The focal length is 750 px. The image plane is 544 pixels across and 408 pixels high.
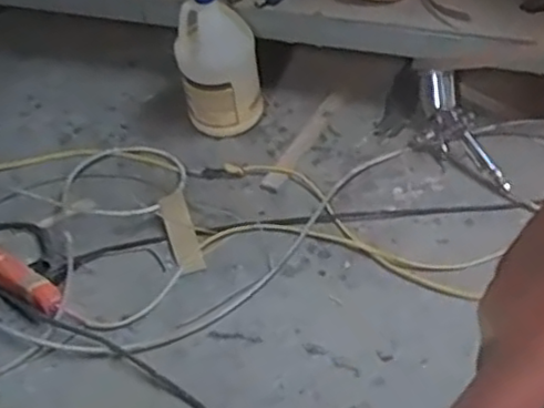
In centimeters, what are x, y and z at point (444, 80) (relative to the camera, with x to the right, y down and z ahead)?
(32.7, -23.4, 140.7)

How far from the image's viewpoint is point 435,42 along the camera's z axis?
137.5 centimetres

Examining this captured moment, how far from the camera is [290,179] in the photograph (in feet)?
4.554

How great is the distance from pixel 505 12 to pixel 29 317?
0.982 metres

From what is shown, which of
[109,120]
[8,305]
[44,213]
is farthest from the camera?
[109,120]

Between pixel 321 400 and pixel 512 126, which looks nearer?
pixel 321 400

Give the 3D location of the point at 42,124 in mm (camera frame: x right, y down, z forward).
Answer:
(-462, -160, 1536)

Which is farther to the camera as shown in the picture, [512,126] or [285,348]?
[512,126]

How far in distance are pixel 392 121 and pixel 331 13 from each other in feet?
0.813

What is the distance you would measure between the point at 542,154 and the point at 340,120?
39.2 cm

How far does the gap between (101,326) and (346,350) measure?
385 millimetres

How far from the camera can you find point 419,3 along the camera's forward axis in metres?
1.387

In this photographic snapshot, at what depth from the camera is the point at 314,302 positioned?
120.7cm

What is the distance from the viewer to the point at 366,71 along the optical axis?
160.1cm

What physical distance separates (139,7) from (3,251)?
1.771ft

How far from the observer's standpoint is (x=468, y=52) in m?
1.369

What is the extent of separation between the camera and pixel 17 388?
3.708 feet

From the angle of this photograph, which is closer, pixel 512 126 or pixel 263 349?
pixel 263 349

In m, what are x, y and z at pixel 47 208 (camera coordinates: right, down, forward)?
(-0.399, 0.009, 1.354)

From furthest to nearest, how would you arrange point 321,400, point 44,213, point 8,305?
point 44,213 > point 8,305 > point 321,400

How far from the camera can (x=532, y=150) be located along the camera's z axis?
1385mm

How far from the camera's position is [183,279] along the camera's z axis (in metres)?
1.247

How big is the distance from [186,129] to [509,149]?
2.074 ft
